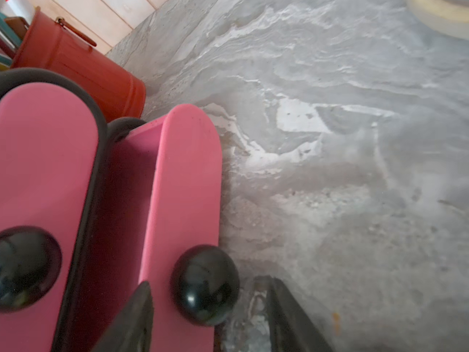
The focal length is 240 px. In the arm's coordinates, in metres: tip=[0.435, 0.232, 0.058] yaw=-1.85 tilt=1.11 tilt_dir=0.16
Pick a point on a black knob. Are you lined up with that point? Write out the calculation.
Black knob: pixel (203, 292)
Spot straight below the gripper: (226, 294)
Error right in the picture ≈ -0.008 m
Error up in the picture ≈ 0.001 m
Picture right, in the arm's axes = (cos(yaw), sin(yaw)) = (cos(-1.85), sin(-1.85)) = (-0.276, -0.961)
Picture up, in the arm's axes = (-sin(yaw), cos(yaw)) = (0.961, -0.276)
Move = error right × picture right + error up × picture up = -0.008 × (-0.276, -0.961) + 0.001 × (0.961, -0.276) = (0.003, 0.007) m
Goal = tip + move = (0.435, 0.232) + (0.003, 0.007) = (0.438, 0.239) m
Length of the move = √(0.003² + 0.007²) = 0.008 m
Lined up (within 0.02 m)? 0.008 < 0.02, so yes
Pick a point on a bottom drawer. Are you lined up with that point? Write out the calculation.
Bottom drawer: pixel (182, 187)
Spot straight below the gripper: (226, 294)
Error right in the picture ≈ -0.023 m
Error up in the picture ≈ 0.048 m
Picture right, in the arm's axes = (cos(yaw), sin(yaw)) = (cos(-1.85), sin(-1.85)) = (-0.276, -0.961)
Picture up, in the arm's axes = (-sin(yaw), cos(yaw)) = (0.961, -0.276)
Move = error right × picture right + error up × picture up = -0.023 × (-0.276, -0.961) + 0.048 × (0.961, -0.276) = (0.052, 0.009) m
Goal = tip + move = (0.435, 0.232) + (0.052, 0.009) = (0.487, 0.241) m
Length of the move = √(0.052² + 0.009²) = 0.053 m
Lined up (within 0.02 m)? 0.053 ≥ 0.02, so no
